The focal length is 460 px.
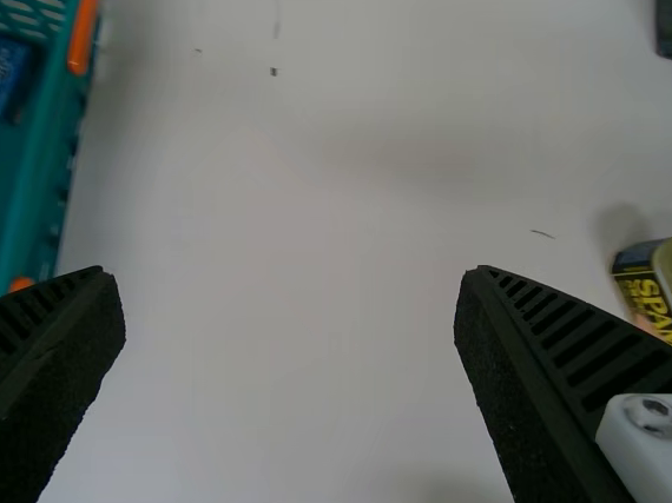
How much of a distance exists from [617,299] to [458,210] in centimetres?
16.3

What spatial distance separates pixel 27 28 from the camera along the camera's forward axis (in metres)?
0.411

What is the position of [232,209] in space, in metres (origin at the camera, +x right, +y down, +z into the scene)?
(-0.076, -0.031, 0.336)

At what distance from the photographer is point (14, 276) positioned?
233mm

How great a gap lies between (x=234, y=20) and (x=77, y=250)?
210 mm

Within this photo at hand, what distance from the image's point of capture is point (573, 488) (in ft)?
0.210

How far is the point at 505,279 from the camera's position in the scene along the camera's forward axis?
106 millimetres

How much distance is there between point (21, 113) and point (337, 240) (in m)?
0.334

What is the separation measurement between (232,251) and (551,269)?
262mm

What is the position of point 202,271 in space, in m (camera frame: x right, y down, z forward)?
(-0.096, 0.014, 0.327)

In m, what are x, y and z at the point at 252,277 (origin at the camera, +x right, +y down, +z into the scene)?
(-0.061, 0.019, 0.335)

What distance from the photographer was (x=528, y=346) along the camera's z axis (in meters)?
0.086

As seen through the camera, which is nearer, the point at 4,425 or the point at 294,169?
the point at 4,425

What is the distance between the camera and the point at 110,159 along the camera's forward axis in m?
0.320

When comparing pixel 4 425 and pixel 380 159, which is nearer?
pixel 4 425

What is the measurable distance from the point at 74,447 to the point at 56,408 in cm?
26.3

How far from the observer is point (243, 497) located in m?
0.317

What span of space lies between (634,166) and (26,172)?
476 mm

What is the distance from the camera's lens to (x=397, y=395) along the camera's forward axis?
34.9 centimetres

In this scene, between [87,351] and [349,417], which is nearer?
[87,351]

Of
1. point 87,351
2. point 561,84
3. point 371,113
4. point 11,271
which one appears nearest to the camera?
point 87,351

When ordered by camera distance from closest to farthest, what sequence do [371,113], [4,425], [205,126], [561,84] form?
[4,425] → [205,126] → [371,113] → [561,84]

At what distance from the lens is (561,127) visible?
40.8cm
